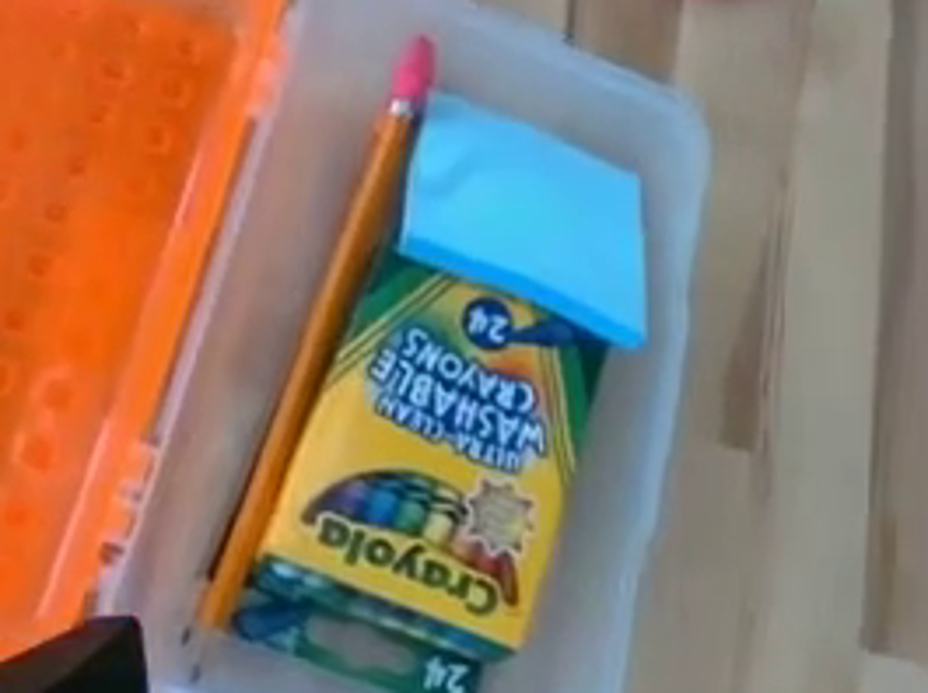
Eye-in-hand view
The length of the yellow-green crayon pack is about 17 cm.
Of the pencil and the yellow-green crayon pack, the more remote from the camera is the pencil.
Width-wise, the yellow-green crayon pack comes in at 7 cm.
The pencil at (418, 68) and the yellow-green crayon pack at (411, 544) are 16 cm apart.
